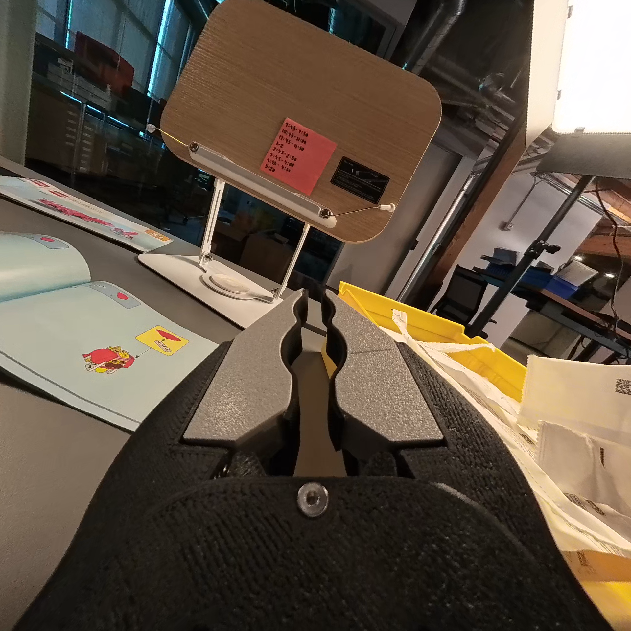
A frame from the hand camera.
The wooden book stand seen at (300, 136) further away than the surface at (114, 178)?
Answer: no
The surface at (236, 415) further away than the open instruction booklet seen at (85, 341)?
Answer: no
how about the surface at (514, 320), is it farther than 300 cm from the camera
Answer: yes
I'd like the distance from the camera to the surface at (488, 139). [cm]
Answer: 342.8 cm
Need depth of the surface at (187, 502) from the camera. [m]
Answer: 0.050 m
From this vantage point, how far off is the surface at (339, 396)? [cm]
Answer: 7.5 cm
